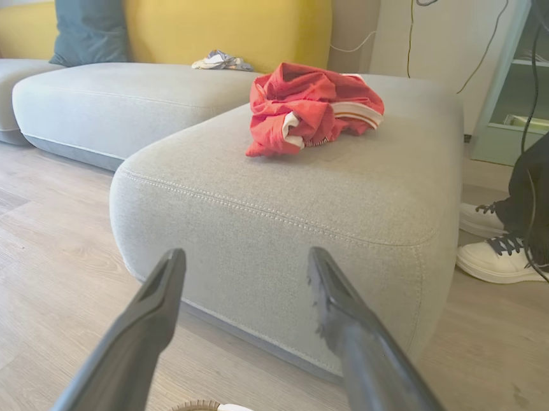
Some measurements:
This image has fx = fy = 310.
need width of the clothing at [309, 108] Around 118 millimeters.
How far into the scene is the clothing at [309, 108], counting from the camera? Around 449 millimeters.
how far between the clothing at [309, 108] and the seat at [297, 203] Around 147 millimeters.
